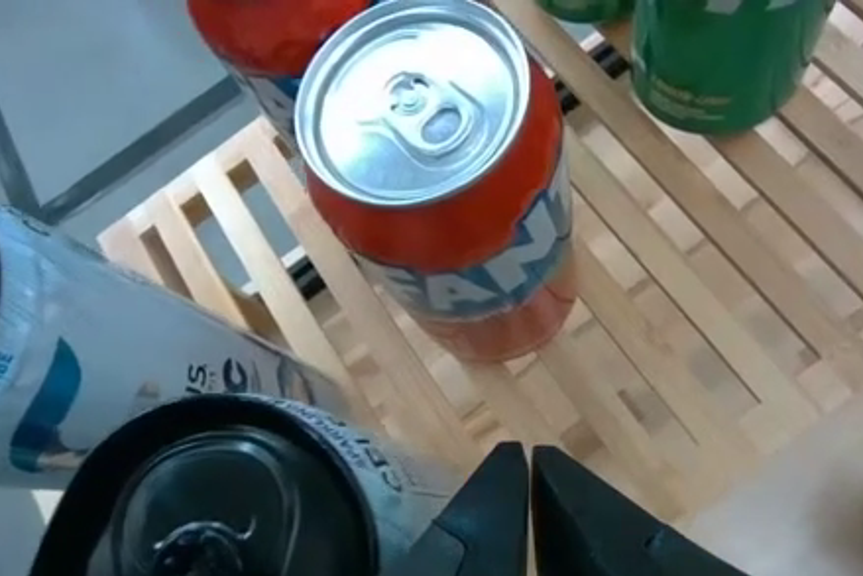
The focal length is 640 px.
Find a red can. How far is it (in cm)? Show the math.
Position in the image: (431, 126)
Edge pixels: (311, 197), (567, 166)
Apparent span = √((567 - 311)² + (197 - 166)²) = 258 px
Physical span ≈ 6.0 cm
Distance from the camera = focal length · physical span / apparent span = 640 · 6.0 / 258 = 14.9 cm
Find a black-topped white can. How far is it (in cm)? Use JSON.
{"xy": [12, 345], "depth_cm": 11.0}
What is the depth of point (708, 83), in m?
0.216
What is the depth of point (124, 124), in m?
1.681
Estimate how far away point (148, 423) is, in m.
0.094
